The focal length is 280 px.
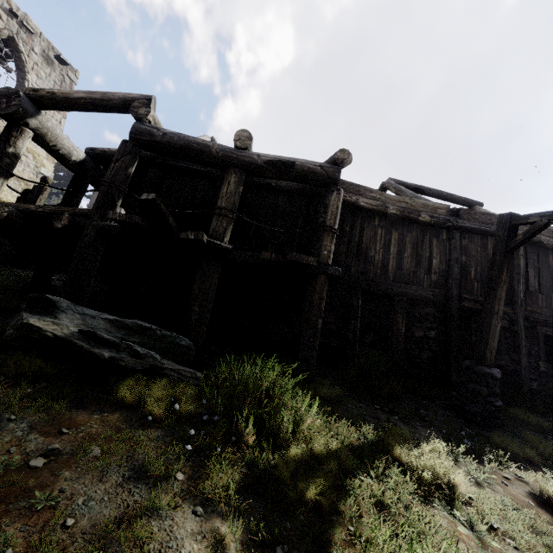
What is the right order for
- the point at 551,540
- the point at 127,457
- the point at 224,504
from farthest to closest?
the point at 551,540 > the point at 127,457 > the point at 224,504

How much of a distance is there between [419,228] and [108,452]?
9444 millimetres

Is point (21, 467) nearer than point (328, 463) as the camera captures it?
Yes

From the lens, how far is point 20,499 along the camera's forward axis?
6.15 feet

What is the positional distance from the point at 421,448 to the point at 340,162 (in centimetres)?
553

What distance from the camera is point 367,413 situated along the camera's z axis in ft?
16.7

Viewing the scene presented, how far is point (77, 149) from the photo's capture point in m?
7.33

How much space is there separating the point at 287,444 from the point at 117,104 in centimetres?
731

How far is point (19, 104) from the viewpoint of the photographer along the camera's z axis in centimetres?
532

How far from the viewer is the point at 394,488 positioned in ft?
9.82

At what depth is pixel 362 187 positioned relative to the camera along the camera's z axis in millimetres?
8820

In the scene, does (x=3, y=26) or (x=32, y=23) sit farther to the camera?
(x=32, y=23)

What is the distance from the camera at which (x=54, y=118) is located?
44.4 feet

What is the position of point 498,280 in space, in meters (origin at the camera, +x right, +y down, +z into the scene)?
(5.06, 0.09, 6.32)

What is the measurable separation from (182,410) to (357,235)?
23.0ft

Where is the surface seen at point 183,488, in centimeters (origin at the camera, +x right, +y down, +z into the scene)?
(-78, 179, 233)

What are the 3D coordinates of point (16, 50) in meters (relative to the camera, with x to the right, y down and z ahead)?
(-11.02, -9.59, 11.73)

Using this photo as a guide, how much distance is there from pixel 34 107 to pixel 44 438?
21.7 feet

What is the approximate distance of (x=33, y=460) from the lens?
2184 millimetres

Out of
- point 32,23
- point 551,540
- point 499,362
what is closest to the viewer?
point 551,540

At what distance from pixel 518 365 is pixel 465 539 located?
27.5 ft

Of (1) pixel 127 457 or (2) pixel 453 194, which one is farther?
(2) pixel 453 194

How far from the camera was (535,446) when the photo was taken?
5.36 metres
